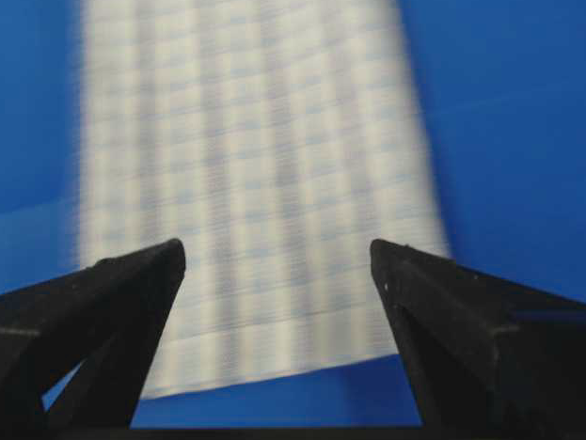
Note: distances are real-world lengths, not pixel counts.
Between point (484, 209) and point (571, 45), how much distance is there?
0.254 feet

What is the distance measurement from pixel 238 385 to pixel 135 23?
6.57 inches

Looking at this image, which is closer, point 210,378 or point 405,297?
point 405,297

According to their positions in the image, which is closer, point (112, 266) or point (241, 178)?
point (112, 266)

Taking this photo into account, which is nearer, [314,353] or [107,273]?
[107,273]

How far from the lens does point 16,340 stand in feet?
0.257

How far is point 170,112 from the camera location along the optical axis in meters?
0.255

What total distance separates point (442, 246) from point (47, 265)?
14.9 centimetres

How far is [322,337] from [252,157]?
7.6cm

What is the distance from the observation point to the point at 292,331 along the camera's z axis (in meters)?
0.215

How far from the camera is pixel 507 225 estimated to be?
21.6cm

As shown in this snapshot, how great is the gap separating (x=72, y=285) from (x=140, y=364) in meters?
0.038

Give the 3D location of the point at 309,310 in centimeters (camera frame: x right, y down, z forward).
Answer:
(0.6, 3.2, 21.6)

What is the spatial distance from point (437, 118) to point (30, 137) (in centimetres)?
16.8

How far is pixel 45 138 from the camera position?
25.7 centimetres

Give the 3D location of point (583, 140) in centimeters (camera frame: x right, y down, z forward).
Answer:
(10.6, -2.9, 22.4)

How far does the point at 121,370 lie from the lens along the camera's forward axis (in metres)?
0.125

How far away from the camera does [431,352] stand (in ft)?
0.428

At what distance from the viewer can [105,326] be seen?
103 mm

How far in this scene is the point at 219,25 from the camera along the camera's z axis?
0.877 feet

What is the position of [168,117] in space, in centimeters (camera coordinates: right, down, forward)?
(-5.1, -4.3, 25.4)
